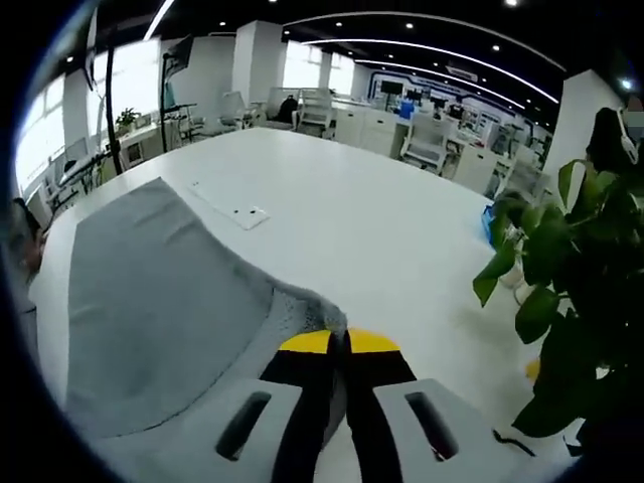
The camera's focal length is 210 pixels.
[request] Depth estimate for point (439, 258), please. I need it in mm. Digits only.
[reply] 336
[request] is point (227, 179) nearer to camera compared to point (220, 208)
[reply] no
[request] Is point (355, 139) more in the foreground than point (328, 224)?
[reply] no
